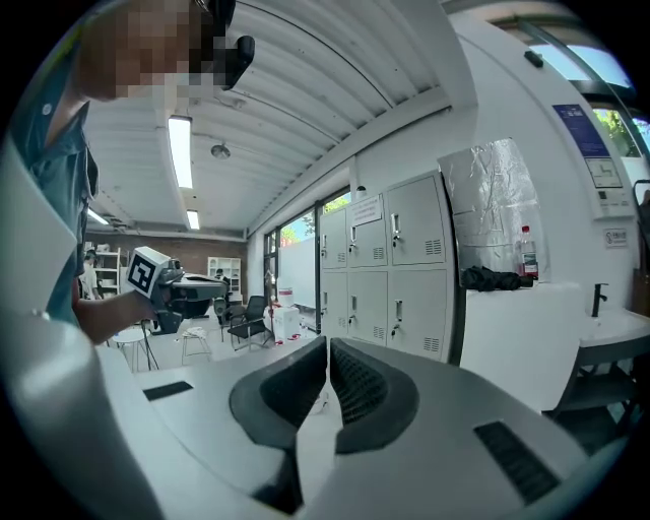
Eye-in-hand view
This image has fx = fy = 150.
(1) Distance of the spot at pixel (324, 207) from the lens?
[a] 1292 mm [b] 2638 mm
Solution: b
(2) Distance of the lockers seen at (394, 276) from the lens?
[a] 220 mm [b] 1479 mm [c] 783 mm [d] 415 mm
Solution: c
(3) Distance of the spot at pixel (366, 304) from the lens?
[a] 1320 mm [b] 912 mm
Solution: b
(4) Distance of the spot at pixel (392, 265) from the lens?
[a] 1266 mm [b] 2010 mm [c] 3192 mm [d] 797 mm
Solution: d
(5) Distance of the spot at pixel (270, 283) from the lens?
[a] 4205 mm [b] 6519 mm
Solution: a
